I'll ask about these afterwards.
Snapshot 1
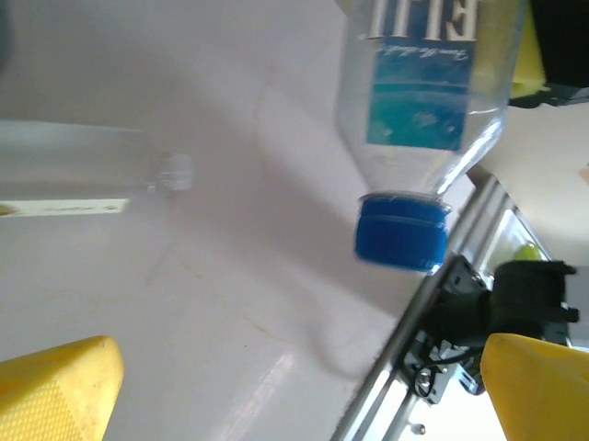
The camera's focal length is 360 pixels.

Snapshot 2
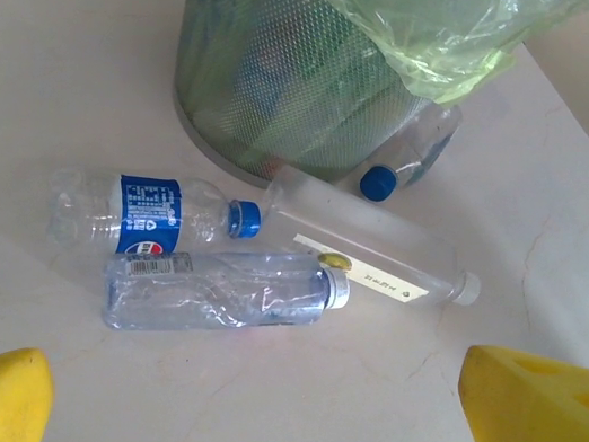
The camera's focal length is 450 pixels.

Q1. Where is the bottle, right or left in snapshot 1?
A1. right

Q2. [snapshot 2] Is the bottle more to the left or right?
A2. left

